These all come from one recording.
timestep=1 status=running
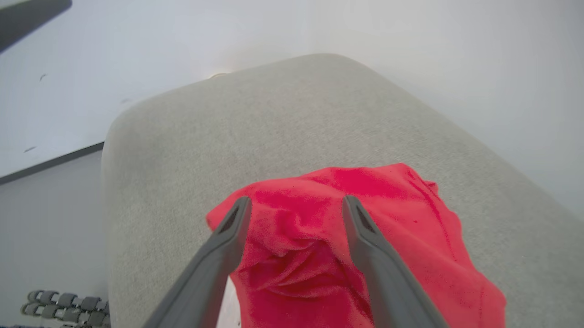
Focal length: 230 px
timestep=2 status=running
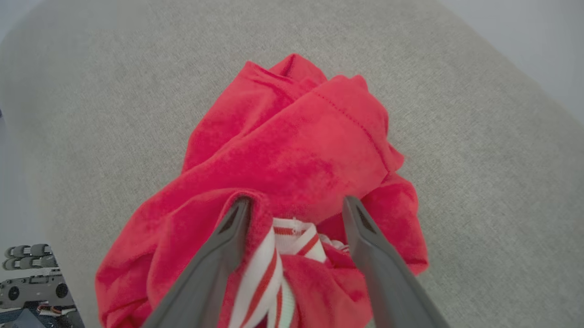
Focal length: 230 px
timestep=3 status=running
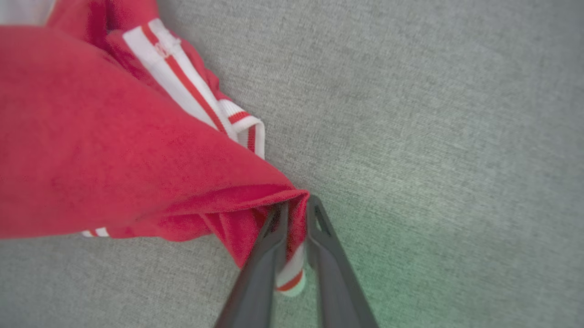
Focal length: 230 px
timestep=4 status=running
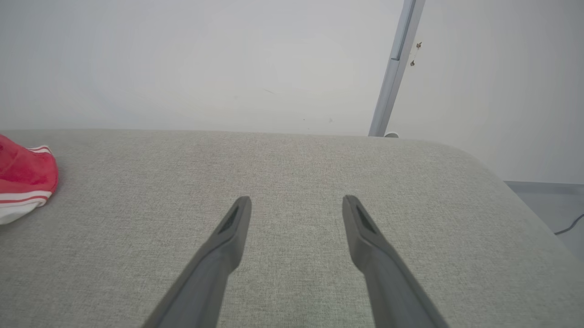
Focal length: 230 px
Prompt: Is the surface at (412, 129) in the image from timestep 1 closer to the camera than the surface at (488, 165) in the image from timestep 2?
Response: no

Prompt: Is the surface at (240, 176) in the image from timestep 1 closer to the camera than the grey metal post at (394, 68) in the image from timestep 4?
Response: yes

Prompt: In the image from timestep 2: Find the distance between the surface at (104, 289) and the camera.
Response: 12.2 centimetres

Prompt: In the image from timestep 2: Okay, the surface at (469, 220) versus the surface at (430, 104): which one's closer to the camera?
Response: the surface at (469, 220)

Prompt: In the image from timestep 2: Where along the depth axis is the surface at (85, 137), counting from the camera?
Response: 21.8 centimetres

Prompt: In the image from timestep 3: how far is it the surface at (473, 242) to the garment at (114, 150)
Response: 15.7 centimetres

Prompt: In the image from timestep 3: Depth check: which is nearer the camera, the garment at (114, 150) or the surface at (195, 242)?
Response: the garment at (114, 150)

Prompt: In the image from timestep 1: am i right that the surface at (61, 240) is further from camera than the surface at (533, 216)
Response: yes

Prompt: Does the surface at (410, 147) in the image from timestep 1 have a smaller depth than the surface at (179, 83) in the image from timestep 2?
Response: no

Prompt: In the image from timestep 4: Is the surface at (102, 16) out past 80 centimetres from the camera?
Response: no

